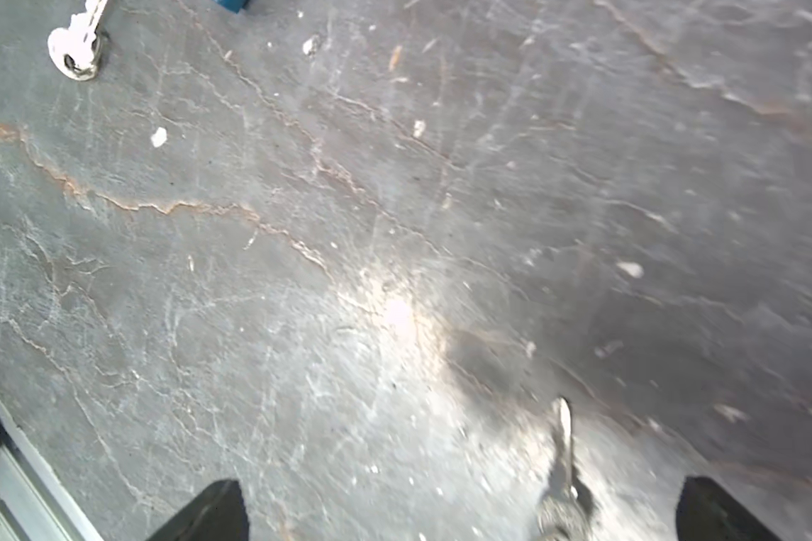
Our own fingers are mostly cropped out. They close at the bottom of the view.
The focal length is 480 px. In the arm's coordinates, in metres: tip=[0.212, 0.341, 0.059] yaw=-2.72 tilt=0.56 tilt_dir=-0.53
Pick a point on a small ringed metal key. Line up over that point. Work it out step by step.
Small ringed metal key: at (562, 469)
Going straight down, the gripper lands at: (512, 425)
Offset right in the picture ≈ 0.014 m
Offset up in the picture ≈ -0.011 m
Picture right, in the arm's axes = (cos(yaw), sin(yaw)) = (cos(-2.72), sin(-2.72)) = (-0.912, -0.409)
Picture up, in the arm's axes = (-sin(yaw), cos(yaw)) = (0.409, -0.912)
Move = offset right · picture right + offset up · picture up = 0.014 · (-0.912, -0.409) + (-0.011) · (0.409, -0.912) = (-0.017, 0.004) m
Target = tip + move = (0.212, 0.341) + (-0.017, 0.004) = (0.195, 0.345) m
Length of the move = √((-0.017)² + 0.004²) = 0.017 m
Lined up already (within 0.02 m)? 0.017 < 0.02, so yes
